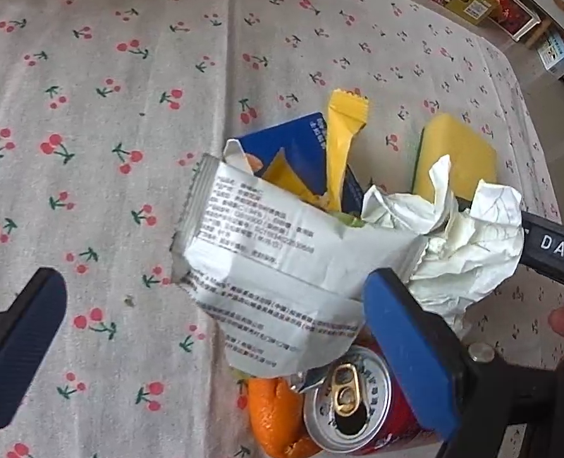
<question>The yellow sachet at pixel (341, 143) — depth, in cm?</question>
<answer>Maybe 17.9 cm.</answer>
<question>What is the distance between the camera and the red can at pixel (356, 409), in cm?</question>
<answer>Somewhere near 14.7 cm.</answer>
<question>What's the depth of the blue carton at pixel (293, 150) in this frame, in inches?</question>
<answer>Looks like 7.5 in.</answer>
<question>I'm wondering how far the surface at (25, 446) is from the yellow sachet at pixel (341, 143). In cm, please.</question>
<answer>It's about 20.1 cm.</answer>
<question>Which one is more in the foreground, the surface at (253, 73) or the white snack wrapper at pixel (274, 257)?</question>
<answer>The white snack wrapper at pixel (274, 257) is closest.</answer>
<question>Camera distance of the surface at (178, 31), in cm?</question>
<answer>Its depth is about 20.7 cm.</answer>
